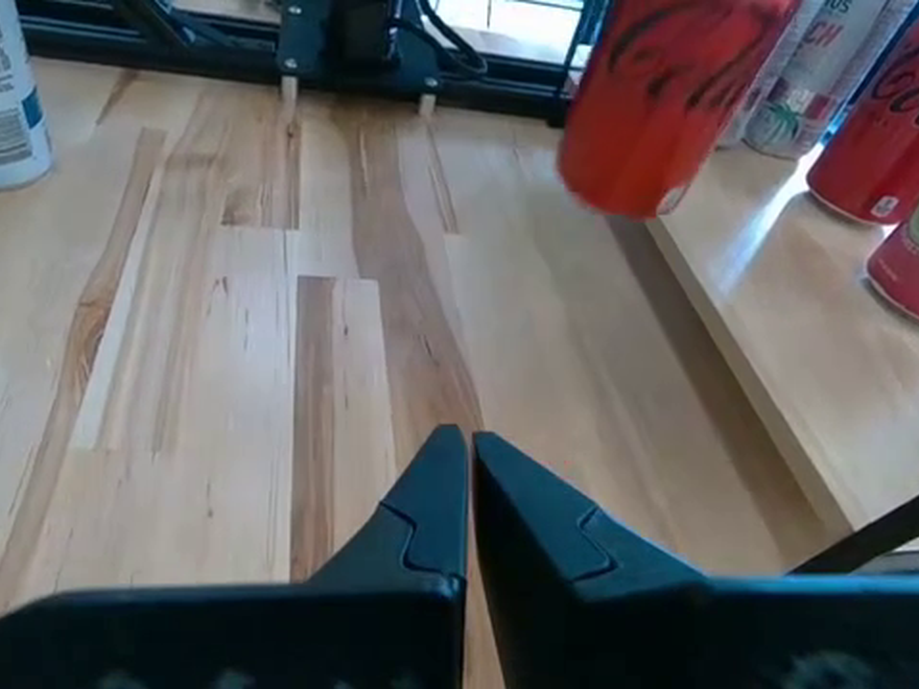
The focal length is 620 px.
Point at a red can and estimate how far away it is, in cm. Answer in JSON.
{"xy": [682, 54], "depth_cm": 23.0}
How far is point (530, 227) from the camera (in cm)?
41.3
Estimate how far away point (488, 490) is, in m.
0.083
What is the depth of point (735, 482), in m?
0.297
